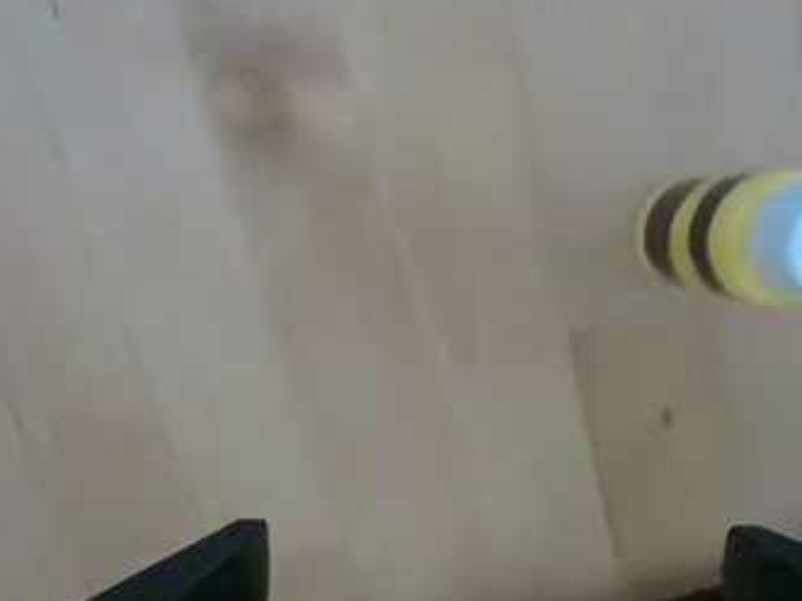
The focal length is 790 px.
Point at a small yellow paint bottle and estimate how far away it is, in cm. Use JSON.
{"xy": [793, 238], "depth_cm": 16.7}
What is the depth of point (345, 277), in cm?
25.9
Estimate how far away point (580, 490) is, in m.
0.282
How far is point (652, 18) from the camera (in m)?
0.244
